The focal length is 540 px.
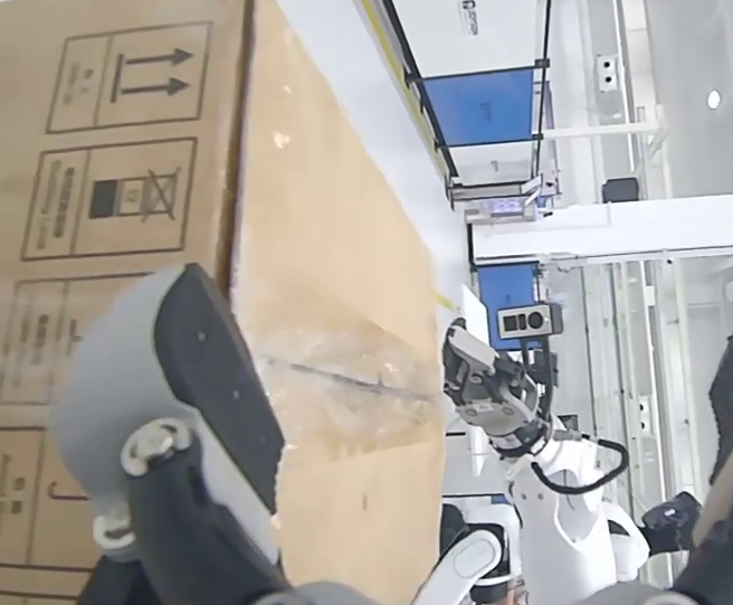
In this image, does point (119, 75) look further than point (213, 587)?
Yes

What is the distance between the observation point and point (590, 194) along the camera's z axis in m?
7.251

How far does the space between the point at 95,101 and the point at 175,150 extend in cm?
3.2

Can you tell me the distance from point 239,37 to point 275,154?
0.035 meters

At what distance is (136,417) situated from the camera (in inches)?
3.28

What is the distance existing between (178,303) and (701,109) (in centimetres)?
896.5

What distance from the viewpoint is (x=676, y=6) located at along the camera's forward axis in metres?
7.070

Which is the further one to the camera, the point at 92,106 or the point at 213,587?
the point at 92,106

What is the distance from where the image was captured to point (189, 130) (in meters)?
0.155

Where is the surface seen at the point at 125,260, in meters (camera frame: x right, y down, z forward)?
(-0.061, -0.011, 0.150)

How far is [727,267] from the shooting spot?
7577mm

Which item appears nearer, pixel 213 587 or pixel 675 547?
pixel 213 587

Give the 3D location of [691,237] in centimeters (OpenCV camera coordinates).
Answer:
(423.4, -84.8, 633.3)

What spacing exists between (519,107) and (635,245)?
10.686 feet

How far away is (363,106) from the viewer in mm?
3024

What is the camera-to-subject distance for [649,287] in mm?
8031

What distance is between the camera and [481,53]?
11.986 feet

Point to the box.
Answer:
[86,313]
